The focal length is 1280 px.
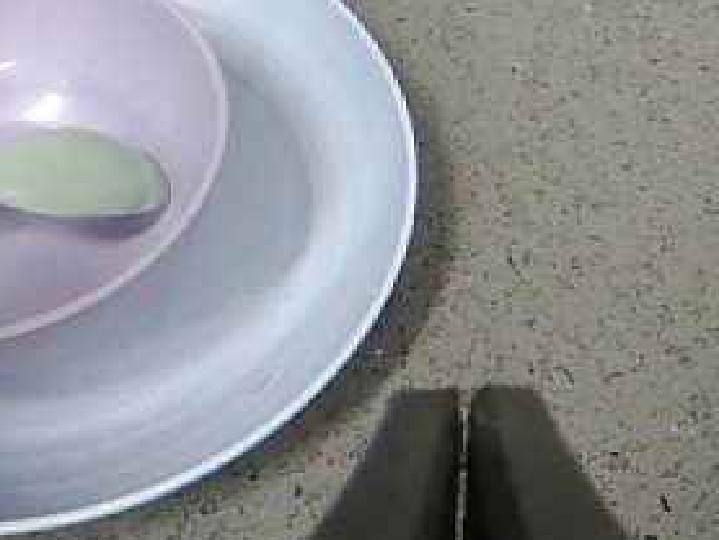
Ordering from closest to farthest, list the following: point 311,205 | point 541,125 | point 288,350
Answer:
point 288,350 → point 311,205 → point 541,125

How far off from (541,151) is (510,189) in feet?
0.07

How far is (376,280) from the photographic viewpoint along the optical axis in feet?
1.17

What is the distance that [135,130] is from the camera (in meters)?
0.40

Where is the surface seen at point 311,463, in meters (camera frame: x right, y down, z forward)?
(-0.012, 0.052, 0.353)

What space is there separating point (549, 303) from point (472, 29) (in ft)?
0.38

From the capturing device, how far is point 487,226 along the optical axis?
39.7cm

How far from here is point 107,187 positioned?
36.8 cm

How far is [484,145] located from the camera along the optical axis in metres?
0.41

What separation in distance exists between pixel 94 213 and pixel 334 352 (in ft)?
0.26

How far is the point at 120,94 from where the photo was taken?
1.315ft

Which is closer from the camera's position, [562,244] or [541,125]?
[562,244]

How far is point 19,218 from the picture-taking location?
15.25 inches

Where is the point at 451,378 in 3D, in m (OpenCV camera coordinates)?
(0.026, 0.031, 0.368)

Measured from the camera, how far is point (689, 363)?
37.5cm

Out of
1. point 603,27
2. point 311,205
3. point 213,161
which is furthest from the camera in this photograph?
point 603,27

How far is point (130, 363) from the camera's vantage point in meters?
0.36

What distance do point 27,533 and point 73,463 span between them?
21mm

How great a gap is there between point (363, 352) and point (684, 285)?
10.2 cm

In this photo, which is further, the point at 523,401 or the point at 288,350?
the point at 288,350

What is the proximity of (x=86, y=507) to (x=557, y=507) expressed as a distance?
0.24 metres

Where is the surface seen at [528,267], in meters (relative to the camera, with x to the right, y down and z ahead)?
(0.052, -0.001, 0.390)

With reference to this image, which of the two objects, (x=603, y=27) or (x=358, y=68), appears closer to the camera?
(x=358, y=68)
